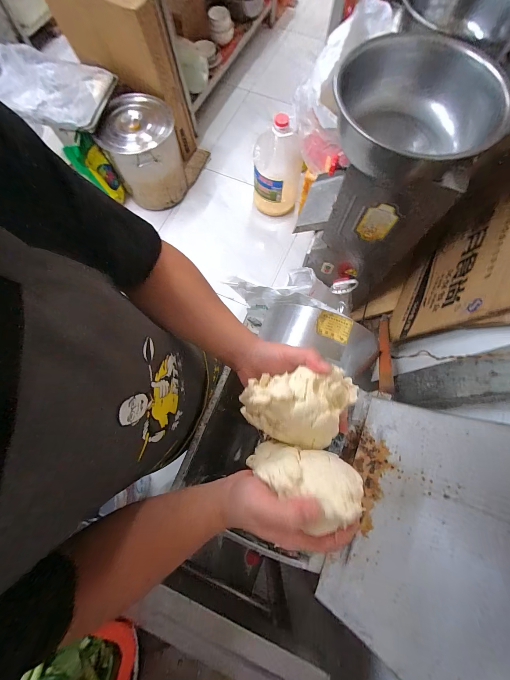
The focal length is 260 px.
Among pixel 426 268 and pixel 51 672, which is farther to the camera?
pixel 426 268

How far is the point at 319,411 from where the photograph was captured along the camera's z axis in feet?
0.94

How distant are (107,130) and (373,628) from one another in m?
1.88

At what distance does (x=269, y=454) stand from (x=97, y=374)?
0.21 metres

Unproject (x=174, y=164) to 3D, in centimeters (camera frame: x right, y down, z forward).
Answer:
(-42.6, -93.0, 138.8)

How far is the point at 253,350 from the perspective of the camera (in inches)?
14.08

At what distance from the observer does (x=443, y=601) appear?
0.39m

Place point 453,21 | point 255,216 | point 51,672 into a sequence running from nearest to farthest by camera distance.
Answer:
point 51,672
point 453,21
point 255,216

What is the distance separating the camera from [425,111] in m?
0.67

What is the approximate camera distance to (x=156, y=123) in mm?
1319

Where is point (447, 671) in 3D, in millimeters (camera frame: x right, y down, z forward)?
(263, 453, 358)

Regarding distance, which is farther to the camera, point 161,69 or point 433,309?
point 161,69

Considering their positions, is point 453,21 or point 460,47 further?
point 453,21

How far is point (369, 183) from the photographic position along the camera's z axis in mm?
739

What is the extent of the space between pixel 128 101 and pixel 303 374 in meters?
1.69

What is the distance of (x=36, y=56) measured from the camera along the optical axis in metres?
1.20

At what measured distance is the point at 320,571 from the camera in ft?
1.72

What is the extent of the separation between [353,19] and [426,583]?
158.6 centimetres

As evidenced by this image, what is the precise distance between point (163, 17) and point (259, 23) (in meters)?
0.97

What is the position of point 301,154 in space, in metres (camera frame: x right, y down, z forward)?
(0.237, -0.953, 1.345)

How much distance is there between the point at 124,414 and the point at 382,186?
831 millimetres

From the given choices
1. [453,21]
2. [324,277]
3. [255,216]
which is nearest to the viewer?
[453,21]

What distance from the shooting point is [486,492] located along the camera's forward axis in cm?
40.8
